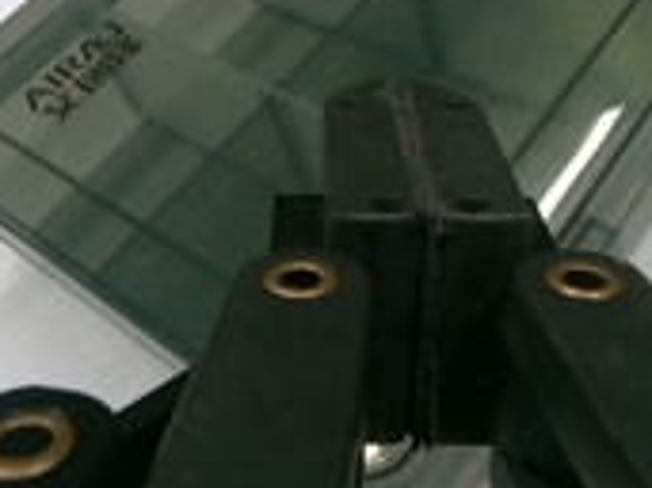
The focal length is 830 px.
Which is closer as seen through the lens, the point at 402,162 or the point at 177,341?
the point at 402,162

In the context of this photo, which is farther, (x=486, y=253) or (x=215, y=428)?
(x=486, y=253)

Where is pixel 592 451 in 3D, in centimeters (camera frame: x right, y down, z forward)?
(2.0, 1.5, 6.2)

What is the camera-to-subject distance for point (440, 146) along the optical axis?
99mm

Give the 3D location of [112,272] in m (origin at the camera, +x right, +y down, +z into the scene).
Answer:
(-0.034, 0.004, 0.134)

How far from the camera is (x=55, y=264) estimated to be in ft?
0.454

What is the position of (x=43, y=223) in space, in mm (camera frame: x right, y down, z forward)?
(-49, -4, 144)

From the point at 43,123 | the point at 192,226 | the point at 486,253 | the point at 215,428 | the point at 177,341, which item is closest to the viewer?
the point at 215,428

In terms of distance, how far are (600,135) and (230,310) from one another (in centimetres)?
7.3

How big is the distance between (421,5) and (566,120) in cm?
6.6

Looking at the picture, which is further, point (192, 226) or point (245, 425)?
point (192, 226)

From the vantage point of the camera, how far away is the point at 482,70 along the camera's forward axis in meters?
0.188

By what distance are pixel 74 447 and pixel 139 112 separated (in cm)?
10.5

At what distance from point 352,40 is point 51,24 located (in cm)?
6.9

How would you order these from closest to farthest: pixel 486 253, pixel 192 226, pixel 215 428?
pixel 215 428, pixel 486 253, pixel 192 226

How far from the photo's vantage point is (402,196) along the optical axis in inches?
3.42

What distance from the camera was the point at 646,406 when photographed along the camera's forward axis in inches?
2.41

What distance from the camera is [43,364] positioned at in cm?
18.6

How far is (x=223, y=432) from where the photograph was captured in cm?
6.0

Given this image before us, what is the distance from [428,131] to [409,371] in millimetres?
31

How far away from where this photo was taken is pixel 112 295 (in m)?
0.131

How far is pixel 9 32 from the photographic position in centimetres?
18.3

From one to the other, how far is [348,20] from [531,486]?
0.359ft
